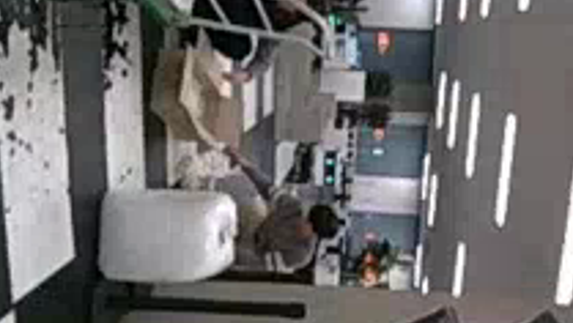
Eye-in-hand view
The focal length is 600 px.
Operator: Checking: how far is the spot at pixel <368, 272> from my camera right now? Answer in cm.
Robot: approximately 1143 cm
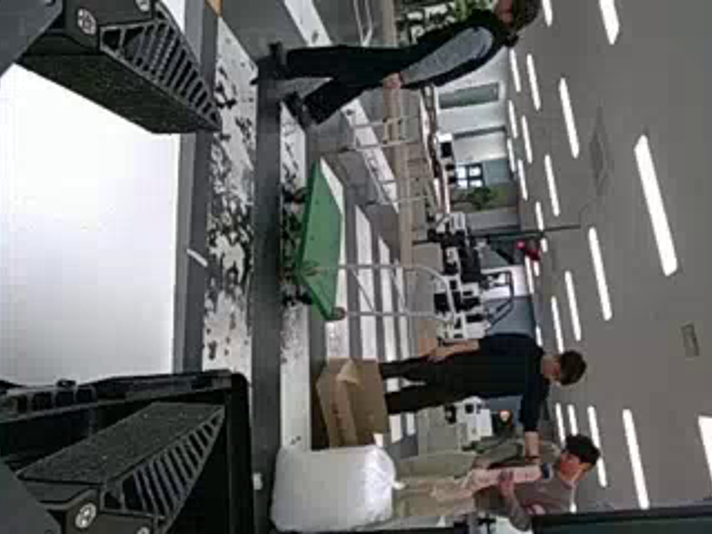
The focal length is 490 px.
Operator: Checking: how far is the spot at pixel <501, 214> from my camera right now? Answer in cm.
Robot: approximately 974 cm
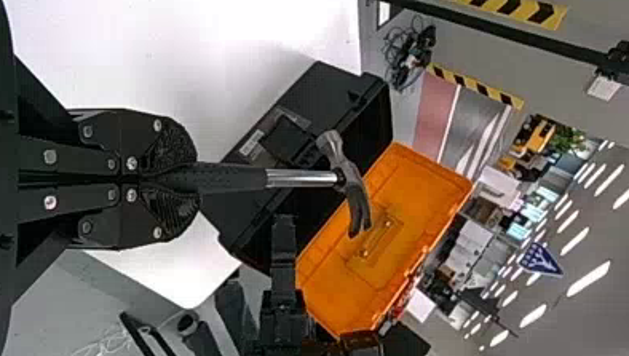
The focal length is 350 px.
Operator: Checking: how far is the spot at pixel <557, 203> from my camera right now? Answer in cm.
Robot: approximately 1039 cm
